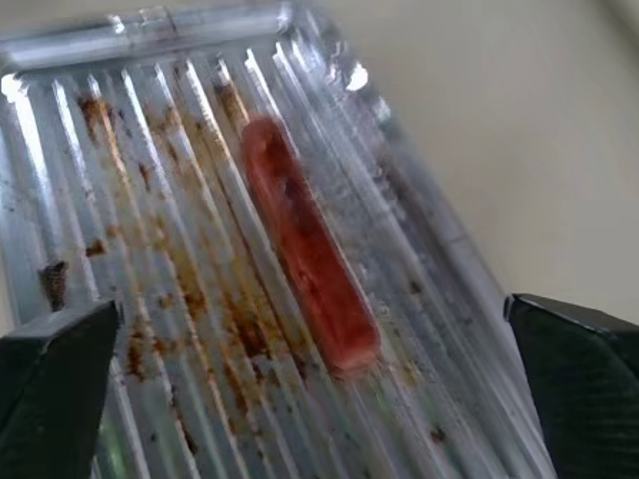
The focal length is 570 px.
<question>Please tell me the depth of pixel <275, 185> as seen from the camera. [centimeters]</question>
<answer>20.2</answer>
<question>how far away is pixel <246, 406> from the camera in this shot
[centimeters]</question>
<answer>16.9</answer>
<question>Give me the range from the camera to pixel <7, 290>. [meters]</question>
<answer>0.164</answer>
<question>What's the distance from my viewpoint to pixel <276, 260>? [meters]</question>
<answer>0.195</answer>
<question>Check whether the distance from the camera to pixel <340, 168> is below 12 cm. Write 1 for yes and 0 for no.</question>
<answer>0</answer>
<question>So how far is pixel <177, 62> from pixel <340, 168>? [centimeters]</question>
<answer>8.0</answer>
